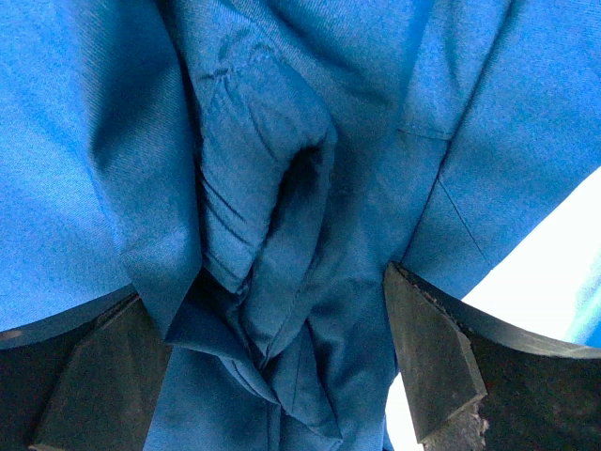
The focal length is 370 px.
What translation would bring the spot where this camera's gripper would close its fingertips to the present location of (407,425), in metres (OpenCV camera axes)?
(0.057, 0.077, 0.026)

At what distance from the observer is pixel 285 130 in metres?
0.10

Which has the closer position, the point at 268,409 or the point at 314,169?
the point at 314,169

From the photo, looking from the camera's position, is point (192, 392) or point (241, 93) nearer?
point (241, 93)

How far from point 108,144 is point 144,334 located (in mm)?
55

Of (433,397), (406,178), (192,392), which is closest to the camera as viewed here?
(433,397)

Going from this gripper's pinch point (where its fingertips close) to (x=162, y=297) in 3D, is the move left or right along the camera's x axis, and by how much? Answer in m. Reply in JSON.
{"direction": "left", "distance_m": 0.035}

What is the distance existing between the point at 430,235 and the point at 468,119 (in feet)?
0.13

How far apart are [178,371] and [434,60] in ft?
0.47

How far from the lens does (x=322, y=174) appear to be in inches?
4.50

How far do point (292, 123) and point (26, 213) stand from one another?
0.10 meters

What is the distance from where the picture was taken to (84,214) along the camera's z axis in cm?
12.9

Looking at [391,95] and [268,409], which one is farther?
[268,409]

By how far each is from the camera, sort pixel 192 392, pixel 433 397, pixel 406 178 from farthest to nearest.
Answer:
pixel 192 392 > pixel 406 178 > pixel 433 397

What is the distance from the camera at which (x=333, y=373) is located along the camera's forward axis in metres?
0.15

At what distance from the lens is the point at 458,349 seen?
8.2 centimetres

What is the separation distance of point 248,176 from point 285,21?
0.143 feet

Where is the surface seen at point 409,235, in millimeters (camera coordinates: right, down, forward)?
(39, 1, 131)

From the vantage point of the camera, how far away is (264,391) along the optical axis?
0.14m

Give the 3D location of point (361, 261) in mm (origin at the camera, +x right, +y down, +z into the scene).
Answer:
(22, 11, 133)

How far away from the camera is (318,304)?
0.14 metres

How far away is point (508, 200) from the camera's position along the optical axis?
0.404 ft

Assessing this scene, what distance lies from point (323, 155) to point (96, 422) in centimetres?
9.1

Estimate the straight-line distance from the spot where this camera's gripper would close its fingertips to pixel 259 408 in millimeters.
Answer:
60

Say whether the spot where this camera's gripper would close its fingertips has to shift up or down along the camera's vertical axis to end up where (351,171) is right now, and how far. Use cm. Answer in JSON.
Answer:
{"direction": "up", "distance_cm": 3.6}

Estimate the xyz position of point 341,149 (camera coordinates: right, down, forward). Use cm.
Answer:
(1.3, -2.5, 11.4)

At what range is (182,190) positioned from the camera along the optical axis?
10.6 centimetres
